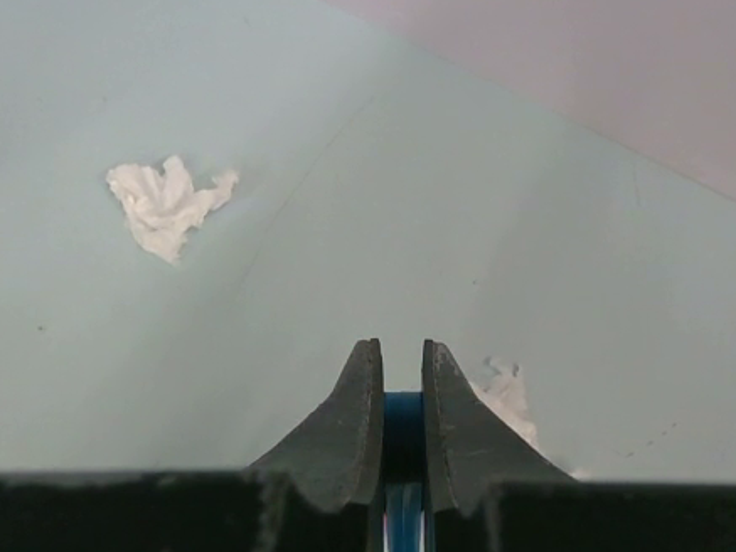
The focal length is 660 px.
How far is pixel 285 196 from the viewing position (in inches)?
20.31

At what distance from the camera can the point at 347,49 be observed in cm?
63.6

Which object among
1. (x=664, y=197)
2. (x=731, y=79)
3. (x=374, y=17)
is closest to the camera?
(x=731, y=79)

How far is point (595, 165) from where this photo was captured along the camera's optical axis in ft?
1.963

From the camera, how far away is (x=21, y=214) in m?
0.468

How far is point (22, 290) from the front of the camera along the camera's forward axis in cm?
43.5

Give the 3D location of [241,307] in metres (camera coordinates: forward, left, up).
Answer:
(0.453, 0.085, -0.021)

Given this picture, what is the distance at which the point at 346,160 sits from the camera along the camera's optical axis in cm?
54.9

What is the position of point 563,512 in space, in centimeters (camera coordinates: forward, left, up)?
(3.3, -1.0, -1.2)

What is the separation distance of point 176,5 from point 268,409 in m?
0.419

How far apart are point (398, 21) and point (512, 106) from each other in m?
0.143

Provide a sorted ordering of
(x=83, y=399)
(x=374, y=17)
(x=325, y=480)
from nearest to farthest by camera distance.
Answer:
(x=325, y=480) < (x=83, y=399) < (x=374, y=17)

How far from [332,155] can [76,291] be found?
224 millimetres

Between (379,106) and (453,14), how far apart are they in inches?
4.75

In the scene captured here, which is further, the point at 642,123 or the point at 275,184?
the point at 642,123

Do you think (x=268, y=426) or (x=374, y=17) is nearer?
(x=268, y=426)

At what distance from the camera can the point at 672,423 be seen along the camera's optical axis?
45.1 centimetres

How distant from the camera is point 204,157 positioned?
52.6 cm

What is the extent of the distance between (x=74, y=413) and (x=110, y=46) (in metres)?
0.343

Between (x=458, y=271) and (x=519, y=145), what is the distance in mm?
166

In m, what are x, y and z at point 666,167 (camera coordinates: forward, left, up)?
(0.615, -0.287, 0.104)

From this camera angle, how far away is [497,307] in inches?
19.14
